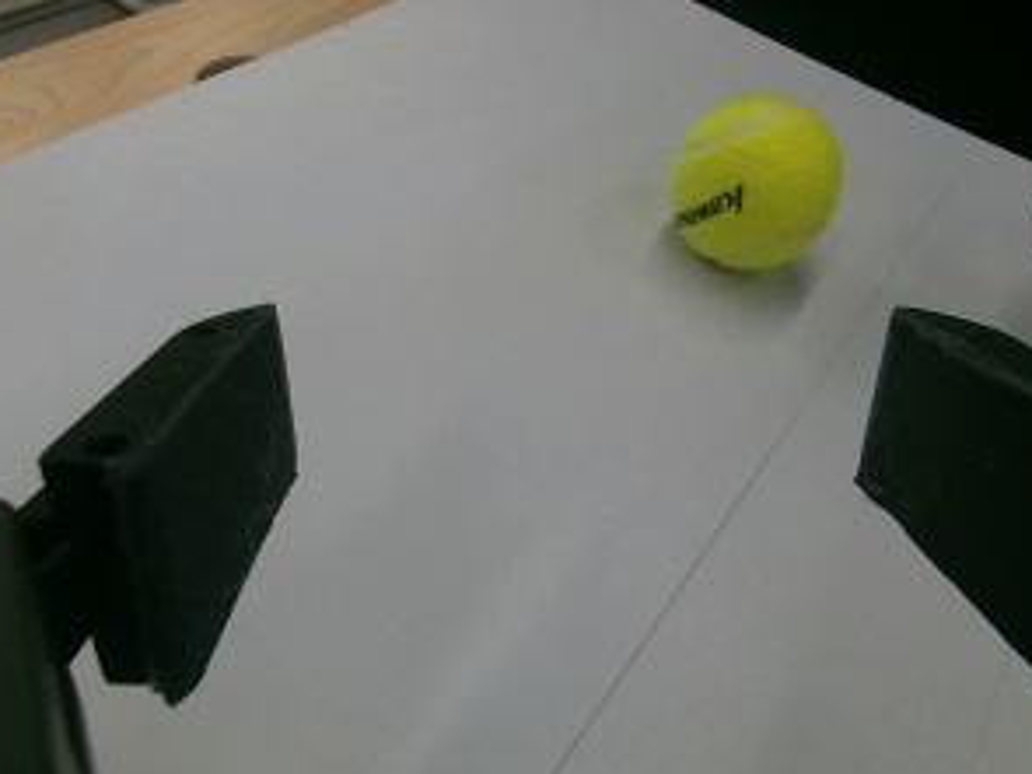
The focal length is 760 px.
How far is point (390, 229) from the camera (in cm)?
30.5
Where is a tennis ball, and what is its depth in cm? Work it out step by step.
Pixel: (757, 176)
Endpoints: (682, 145), (826, 217)
Size in pixels = sqrt((826 - 682)^2 + (217 - 145)^2) = 161 px
Actual size ≈ 6.2 cm
Distance = focal length * actual size / size in pixels = 760 * 6.2 / 161 = 29.3 cm
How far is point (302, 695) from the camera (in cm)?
19.2
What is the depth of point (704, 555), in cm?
23.7
